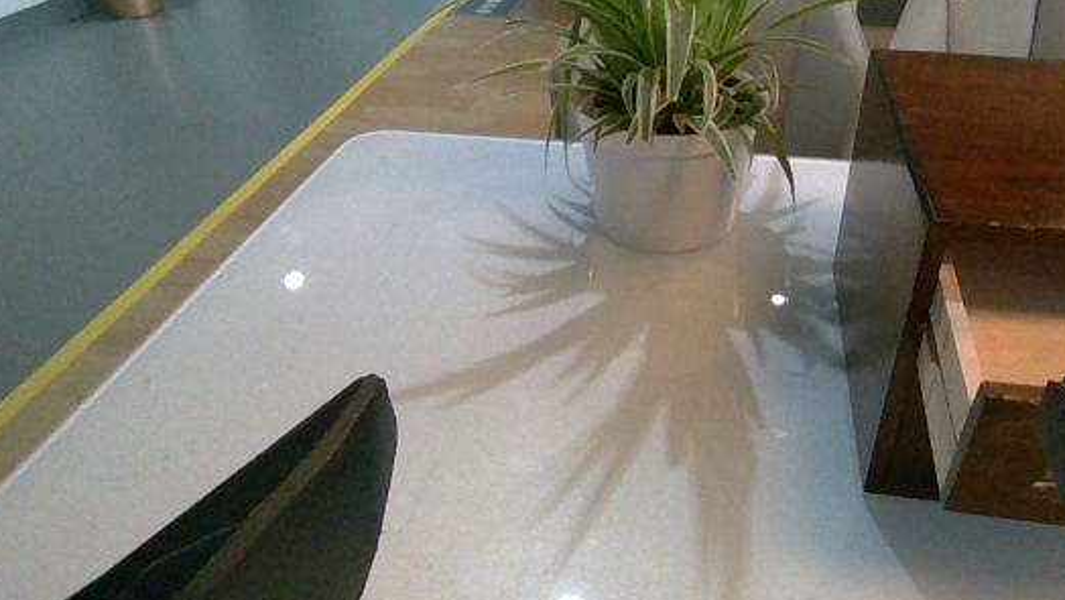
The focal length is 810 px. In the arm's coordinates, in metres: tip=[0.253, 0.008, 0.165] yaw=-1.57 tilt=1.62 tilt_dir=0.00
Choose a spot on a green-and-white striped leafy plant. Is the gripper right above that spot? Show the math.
Green-and-white striped leafy plant: pixel (673, 41)
Going straight down, the gripper lands: below the picture
Gap right in the picture ≈ 0.019 m
Gap up in the picture ≈ 0.404 m
Picture right, in the arm's axes = (cos(yaw), sin(yaw)) = (cos(-1.57), sin(-1.57)) = (0.001, -1.000)
Picture up, in the arm's axes = (-sin(yaw), cos(yaw)) = (1.000, 0.001)
Move = gap right · picture right + gap up · picture up = 0.019 · (0.001, -1.000) + 0.404 · (1.000, 0.001) = (0.404, -0.019) m
Target = tip + move = (0.253, 0.008) + (0.404, -0.019) = (0.657, -0.011) m
Length of the move = √(0.404² + (-0.019)²) = 0.404 m
Lined up (within 0.02 m)? 0.404 ≥ 0.02, so no
